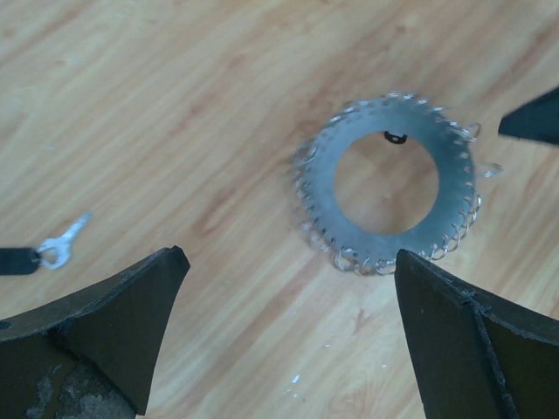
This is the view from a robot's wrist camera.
Operator: Using camera axes x right, y up, z backward, what displacement in meters would take the gripper's fingertips to the black tag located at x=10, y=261?
Robot: (-0.222, -0.021, -0.150)
Operator: what's the x/y/z offset of the thin silver key from the fingertips in meters? camera axes: x right, y up, z backward
Robot: (-0.189, -0.009, -0.159)
